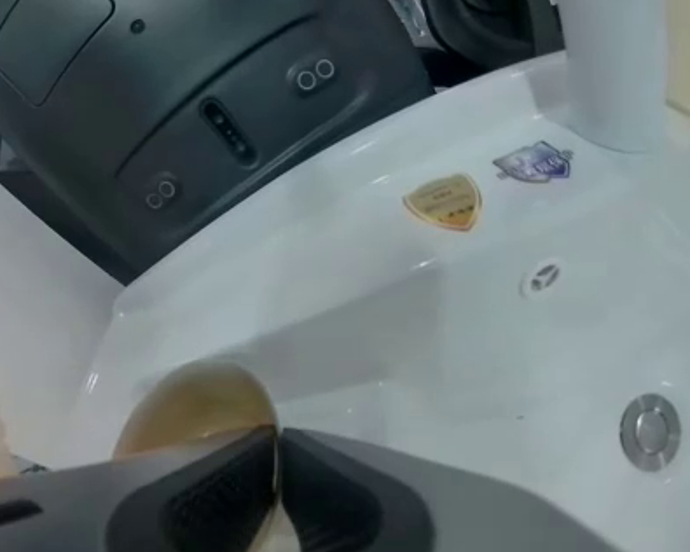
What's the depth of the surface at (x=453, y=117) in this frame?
Maybe 0.158 meters.
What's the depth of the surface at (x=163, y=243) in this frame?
Maybe 0.315 meters.
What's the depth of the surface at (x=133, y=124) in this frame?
Maybe 0.219 meters.
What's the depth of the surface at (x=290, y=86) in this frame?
Maybe 0.260 meters.
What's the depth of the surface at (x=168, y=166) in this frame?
Maybe 0.261 meters.
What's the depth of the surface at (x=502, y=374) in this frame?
Maybe 0.146 meters.
